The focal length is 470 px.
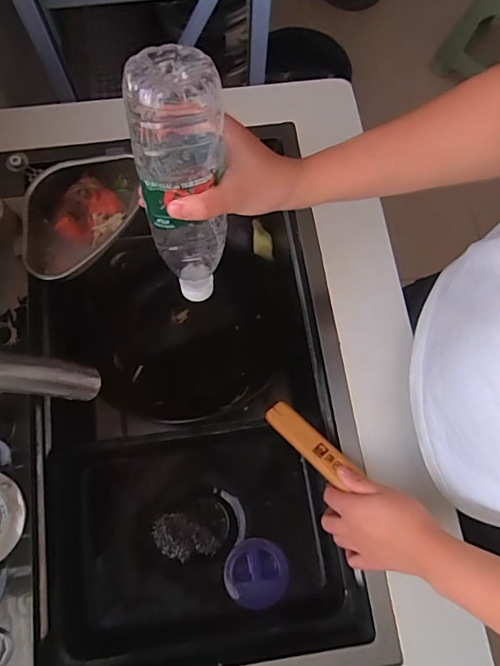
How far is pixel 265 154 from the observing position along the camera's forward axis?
0.382 m

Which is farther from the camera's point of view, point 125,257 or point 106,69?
point 106,69

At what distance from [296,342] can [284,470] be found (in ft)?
0.633

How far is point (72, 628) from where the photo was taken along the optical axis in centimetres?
56.9

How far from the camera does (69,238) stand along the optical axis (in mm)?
664

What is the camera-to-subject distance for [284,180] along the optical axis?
383 mm

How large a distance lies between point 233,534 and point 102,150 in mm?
566

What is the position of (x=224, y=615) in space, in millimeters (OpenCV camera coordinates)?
(-32, 354, 591)

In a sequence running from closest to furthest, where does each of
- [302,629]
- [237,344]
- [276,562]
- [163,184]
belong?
[163,184]
[302,629]
[276,562]
[237,344]

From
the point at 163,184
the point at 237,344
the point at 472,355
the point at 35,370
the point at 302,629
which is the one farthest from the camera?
the point at 237,344

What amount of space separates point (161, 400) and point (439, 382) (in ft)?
1.335

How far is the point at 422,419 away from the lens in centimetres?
50.4

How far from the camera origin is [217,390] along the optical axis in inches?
27.99

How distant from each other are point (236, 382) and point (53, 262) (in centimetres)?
31.3

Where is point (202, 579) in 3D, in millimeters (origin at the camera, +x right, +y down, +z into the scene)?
(-64, 334, 638)

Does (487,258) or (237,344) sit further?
(237,344)

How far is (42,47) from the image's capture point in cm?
82.9

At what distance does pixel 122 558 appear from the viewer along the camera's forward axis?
0.639 metres

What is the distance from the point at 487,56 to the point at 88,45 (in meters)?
1.231

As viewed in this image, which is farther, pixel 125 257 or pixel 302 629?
pixel 125 257

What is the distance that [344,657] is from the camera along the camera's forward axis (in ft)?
1.619

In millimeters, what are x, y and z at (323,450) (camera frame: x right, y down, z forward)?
(84, 134, 535)

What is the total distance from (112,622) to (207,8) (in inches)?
35.89
